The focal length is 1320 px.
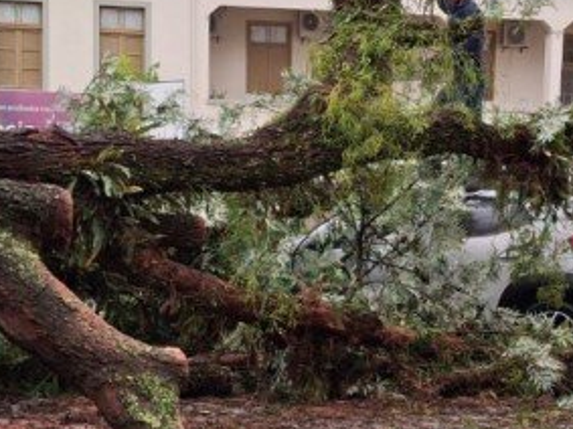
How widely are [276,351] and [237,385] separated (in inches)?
16.2

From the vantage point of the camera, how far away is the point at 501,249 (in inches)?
421

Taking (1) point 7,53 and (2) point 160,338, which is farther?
(1) point 7,53

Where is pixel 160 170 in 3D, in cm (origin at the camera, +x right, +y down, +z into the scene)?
(-80, -28, 847)

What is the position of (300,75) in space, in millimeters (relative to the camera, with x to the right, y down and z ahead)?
(104, -994, 9482)

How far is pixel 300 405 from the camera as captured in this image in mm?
9025

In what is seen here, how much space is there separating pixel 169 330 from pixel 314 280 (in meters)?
1.15

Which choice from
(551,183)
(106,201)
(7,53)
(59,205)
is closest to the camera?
(59,205)

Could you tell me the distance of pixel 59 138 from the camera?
8.08 m

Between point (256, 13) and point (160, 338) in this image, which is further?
point (256, 13)

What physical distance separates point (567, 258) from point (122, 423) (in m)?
6.32

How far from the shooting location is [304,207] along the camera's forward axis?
31.1 ft

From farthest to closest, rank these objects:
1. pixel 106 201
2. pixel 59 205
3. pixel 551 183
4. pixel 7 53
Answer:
pixel 7 53 → pixel 551 183 → pixel 106 201 → pixel 59 205

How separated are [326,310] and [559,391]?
1914 millimetres

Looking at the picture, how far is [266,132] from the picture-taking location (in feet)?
29.2

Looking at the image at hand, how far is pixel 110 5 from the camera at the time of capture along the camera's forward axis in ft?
101

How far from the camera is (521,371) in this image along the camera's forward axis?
9645 millimetres

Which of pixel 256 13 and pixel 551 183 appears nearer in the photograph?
pixel 551 183

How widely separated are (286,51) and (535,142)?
24.0m

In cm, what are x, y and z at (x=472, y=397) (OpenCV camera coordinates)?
(133, 131, 942)

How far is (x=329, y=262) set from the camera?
10.0 metres

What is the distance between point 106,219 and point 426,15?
287 centimetres

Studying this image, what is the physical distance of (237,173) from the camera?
8709 mm
